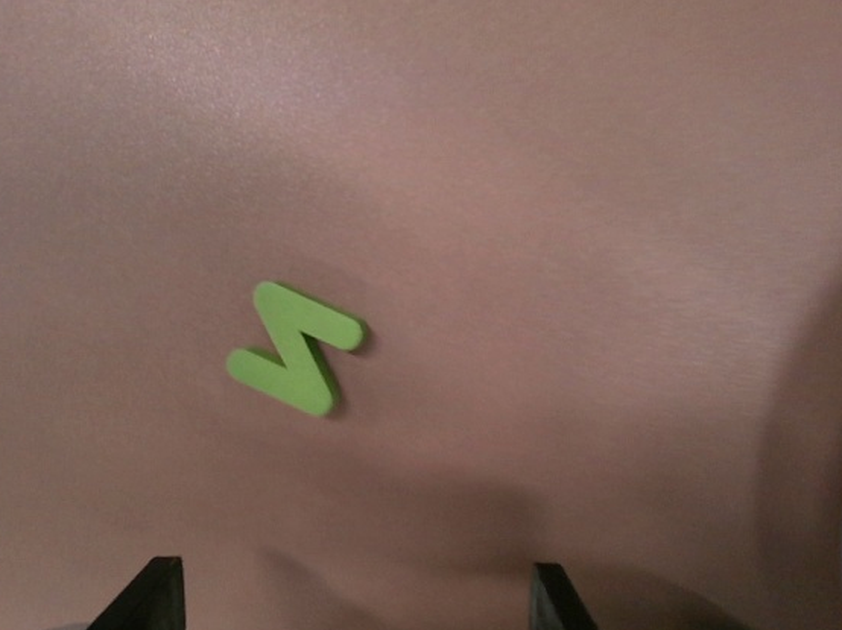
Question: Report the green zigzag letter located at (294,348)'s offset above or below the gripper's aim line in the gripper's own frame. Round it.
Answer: Move the gripper 7 centimeters up.

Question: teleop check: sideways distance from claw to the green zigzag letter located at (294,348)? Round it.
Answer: Estimate: 2 centimeters left.

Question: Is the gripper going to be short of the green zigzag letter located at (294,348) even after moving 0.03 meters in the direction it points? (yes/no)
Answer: no

